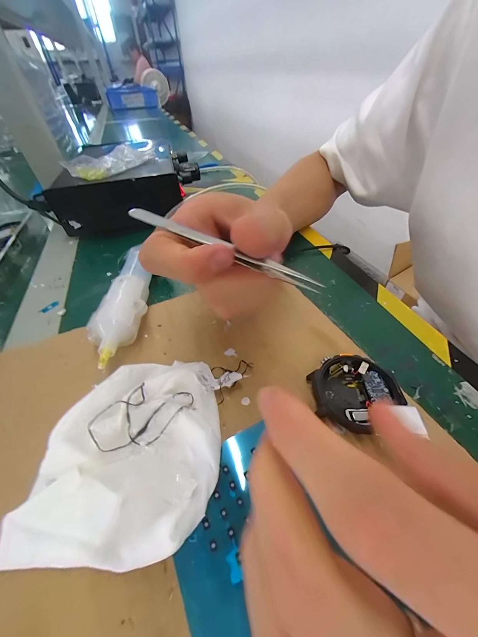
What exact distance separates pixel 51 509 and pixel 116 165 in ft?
1.18

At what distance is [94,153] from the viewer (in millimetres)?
440

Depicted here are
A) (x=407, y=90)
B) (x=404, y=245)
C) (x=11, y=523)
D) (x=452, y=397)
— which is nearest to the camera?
(x=11, y=523)

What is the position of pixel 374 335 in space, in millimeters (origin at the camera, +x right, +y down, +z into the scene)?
(112, 14, 199)

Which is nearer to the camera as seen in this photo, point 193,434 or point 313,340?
point 193,434

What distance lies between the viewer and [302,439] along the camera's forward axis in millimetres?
66

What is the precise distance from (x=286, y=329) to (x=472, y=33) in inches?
10.70

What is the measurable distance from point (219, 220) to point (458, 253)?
24.5 cm

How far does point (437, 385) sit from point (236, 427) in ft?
0.47

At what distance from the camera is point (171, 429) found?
0.420 feet

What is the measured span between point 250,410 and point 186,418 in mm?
39

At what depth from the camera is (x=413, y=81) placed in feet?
0.75

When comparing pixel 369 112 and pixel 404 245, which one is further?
pixel 404 245

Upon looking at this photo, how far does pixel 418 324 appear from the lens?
0.20m

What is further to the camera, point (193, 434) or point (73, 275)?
point (73, 275)

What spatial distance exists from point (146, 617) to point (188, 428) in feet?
0.22

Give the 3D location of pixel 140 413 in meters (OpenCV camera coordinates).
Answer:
(-0.054, 0.052, 0.131)

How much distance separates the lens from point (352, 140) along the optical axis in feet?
0.96

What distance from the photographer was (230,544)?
0.10 meters

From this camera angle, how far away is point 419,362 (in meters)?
0.18

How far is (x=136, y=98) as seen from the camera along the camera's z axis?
1.34 meters

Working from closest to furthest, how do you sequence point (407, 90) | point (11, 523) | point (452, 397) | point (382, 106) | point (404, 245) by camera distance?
point (11, 523) < point (452, 397) < point (407, 90) < point (382, 106) < point (404, 245)

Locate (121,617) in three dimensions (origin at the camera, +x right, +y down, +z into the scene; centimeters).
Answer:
(-4.5, 11.5, 9.2)
